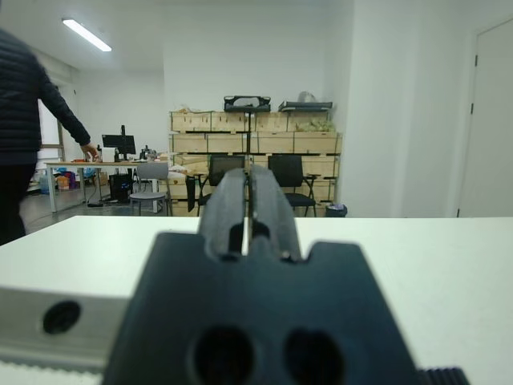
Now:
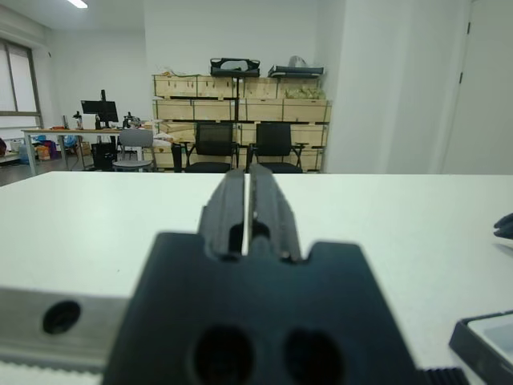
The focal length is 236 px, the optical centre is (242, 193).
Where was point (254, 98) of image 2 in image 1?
[265, 131]
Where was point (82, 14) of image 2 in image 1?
[107, 56]
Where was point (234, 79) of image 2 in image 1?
[246, 114]
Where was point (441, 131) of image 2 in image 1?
[456, 161]
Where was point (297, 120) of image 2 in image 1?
[308, 152]
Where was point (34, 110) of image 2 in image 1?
[57, 142]
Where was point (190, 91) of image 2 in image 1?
[204, 126]
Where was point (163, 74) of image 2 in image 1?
[180, 110]
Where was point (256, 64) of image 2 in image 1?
[267, 100]
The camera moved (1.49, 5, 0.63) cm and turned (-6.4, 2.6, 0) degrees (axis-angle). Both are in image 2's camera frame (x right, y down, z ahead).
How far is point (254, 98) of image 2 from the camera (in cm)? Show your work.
Same point in image 1: (265, 131)
Lens distortion: small
Without the rotation = (265, 131) rotated by (6.4, -2.6, 0) degrees = (255, 102)
Disparity in y = 102 - 98 = 4 px, too small to triangulate
Depth ≈ 288.1 cm
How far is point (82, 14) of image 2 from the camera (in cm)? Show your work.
Same point in image 1: (107, 56)
Lens distortion: small
Without the rotation = (107, 56) rotated by (6.4, -2.6, 0) degrees = (81, 13)
Disparity in x = 81 - 82 = -1 px, too small to triangulate
Depth ≈ 364.9 cm
